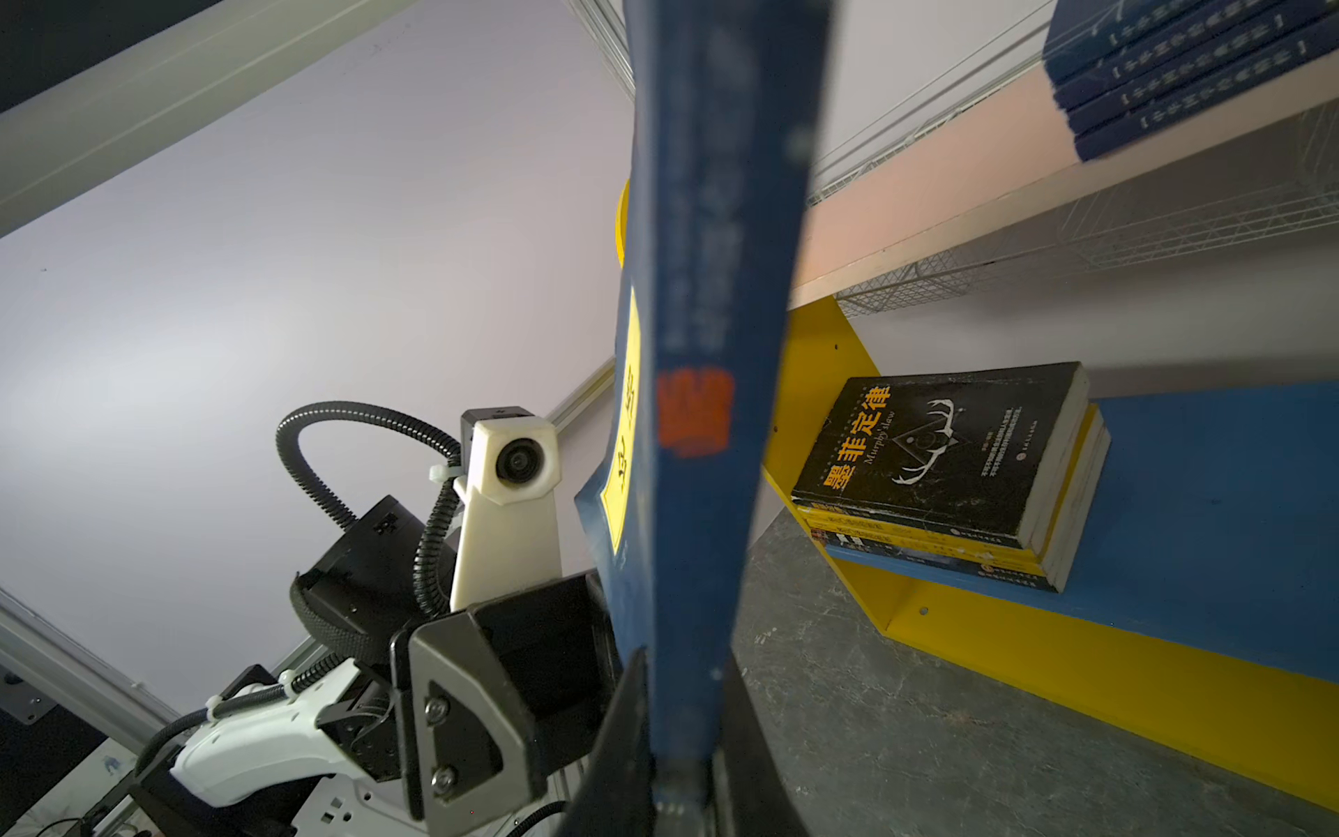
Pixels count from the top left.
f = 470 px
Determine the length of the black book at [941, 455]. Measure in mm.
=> 210 mm
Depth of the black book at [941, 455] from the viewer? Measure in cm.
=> 38 cm
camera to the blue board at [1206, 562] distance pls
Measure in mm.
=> 280 mm
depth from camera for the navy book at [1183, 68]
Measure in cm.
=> 13 cm
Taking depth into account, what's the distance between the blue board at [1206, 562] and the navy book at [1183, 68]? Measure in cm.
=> 29 cm
